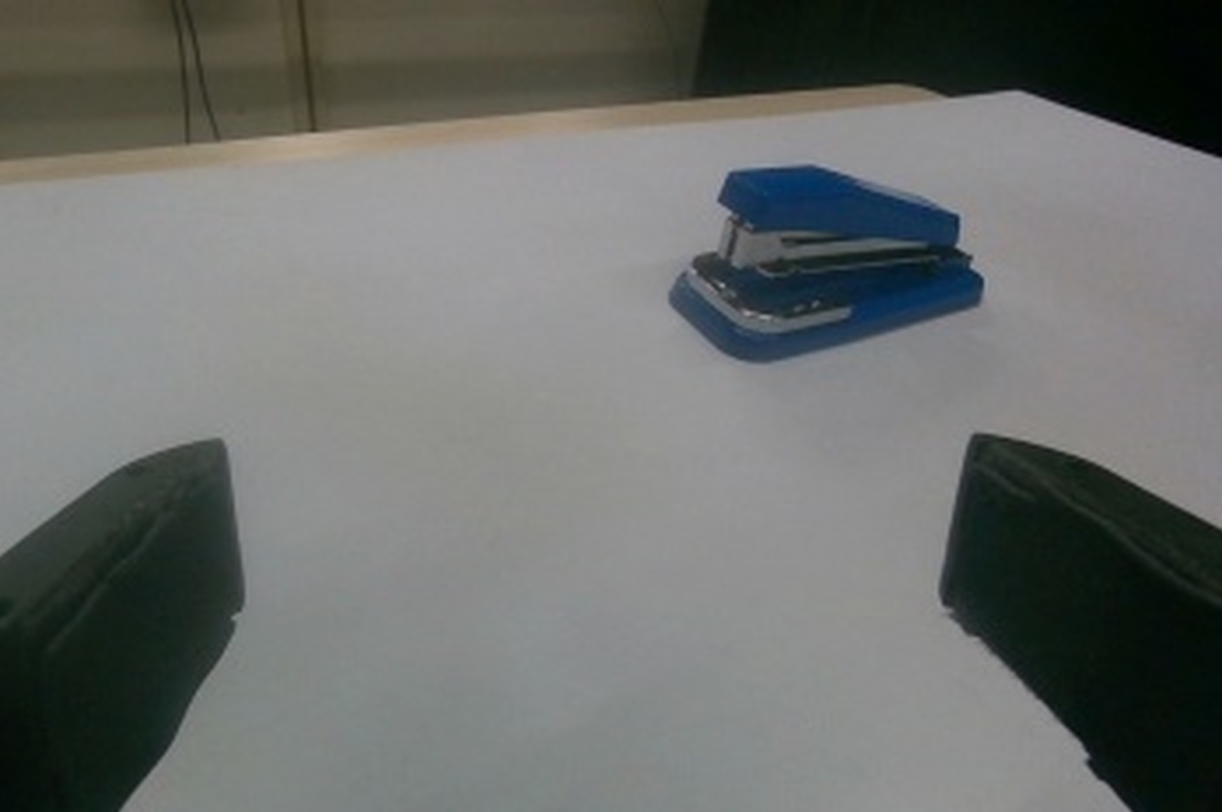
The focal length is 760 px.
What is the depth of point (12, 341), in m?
0.263
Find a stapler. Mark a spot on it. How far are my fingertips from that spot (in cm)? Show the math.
Where the fingertips would meet: at (580, 470), depth ≈ 11.4 cm
Stapler: at (838, 264), depth ≈ 29.1 cm
Ahead = object depth − fingertip depth = 29.1 − 11.4 = 17.7 cm
Right of the fingertips ≈ 11.5 cm
Down from the fingertips ≈ -6.8 cm
Total distance = √(ahead² + right² + down²) = √(17.7² + 11.5² + (-6.8)²) = 22.2 cm
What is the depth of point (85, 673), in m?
0.062
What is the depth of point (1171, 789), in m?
0.065
